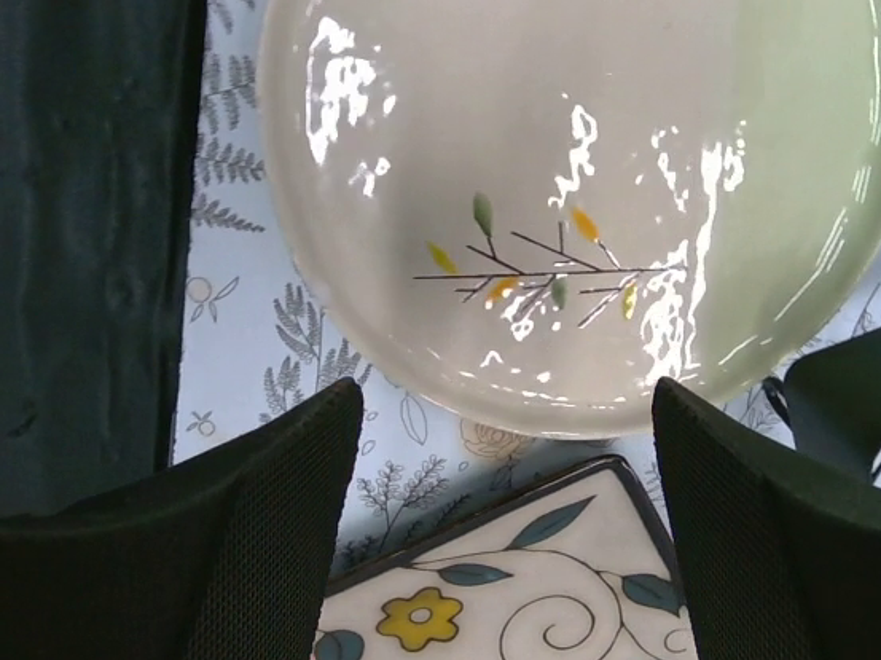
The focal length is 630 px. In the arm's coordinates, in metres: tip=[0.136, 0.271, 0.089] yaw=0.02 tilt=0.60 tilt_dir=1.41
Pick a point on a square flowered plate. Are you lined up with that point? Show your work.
Square flowered plate: pixel (553, 589)
Where the gripper would land if it went straight down: (482, 311)
Gap right in the image ≈ 0.028 m
Gap up in the image ≈ -0.120 m
Image right, in the arm's axes = (cos(yaw), sin(yaw)) = (cos(0.02), sin(0.02)) = (1.000, 0.020)
Image up, in the arm's axes = (-sin(yaw), cos(yaw)) = (-0.020, 1.000)
Move = gap right × image right + gap up × image up = 0.028 × (1.000, 0.020) + (-0.120) × (-0.020, 1.000) = (0.030, -0.119) m
Target = tip + move = (0.136, 0.271) + (0.030, -0.119) = (0.166, 0.152) m
Distance to move = √(0.030² + (-0.119)²) = 0.123 m
Lined up (within 0.02 m)? 0.123 ≥ 0.02, so no
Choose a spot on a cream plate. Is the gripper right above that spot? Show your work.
Cream plate: pixel (585, 160)
Where the gripper would land if it went straight down: (482, 311)
Gap right in the image ≈ 0.035 m
Gap up in the image ≈ 0.049 m
Image right, in the arm's axes = (cos(yaw), sin(yaw)) = (cos(0.02), sin(0.02)) = (1.000, 0.020)
Image up, in the arm's axes = (-sin(yaw), cos(yaw)) = (-0.020, 1.000)
Move = gap right × image right + gap up × image up = 0.035 × (1.000, 0.020) + 0.049 × (-0.020, 1.000) = (0.034, 0.050) m
Target = tip + move = (0.136, 0.271) + (0.034, 0.050) = (0.170, 0.321) m
Distance to move = √(0.034² + 0.050²) = 0.060 m
Lined up (within 0.02 m)? 0.060 ≥ 0.02, so no
